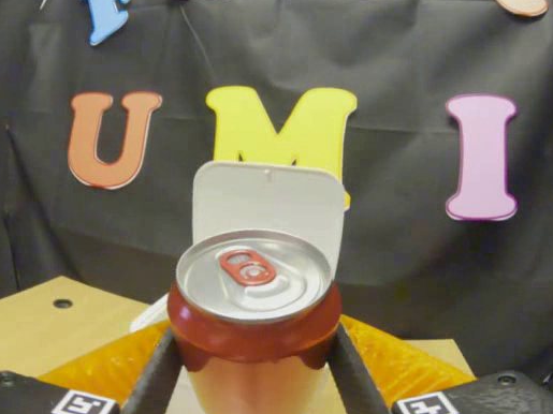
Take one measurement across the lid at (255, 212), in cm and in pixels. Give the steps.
Actual size ≈ 19.5 cm
Edges: (192, 203), (342, 225)
Size in the image = √((342 - 192)² + (225 - 203)²) = 152 px
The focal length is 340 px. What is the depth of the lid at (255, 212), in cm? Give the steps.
Depth = focal length × actual size / size in the image = 340 × 19.5 / 152 = 43.6 cm
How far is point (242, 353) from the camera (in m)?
0.097
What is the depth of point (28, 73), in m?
0.910
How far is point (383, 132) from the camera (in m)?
0.713
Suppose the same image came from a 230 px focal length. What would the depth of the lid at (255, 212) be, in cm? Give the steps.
Depth = focal length × actual size / size in the image = 230 × 19.5 / 152 = 29.5 cm
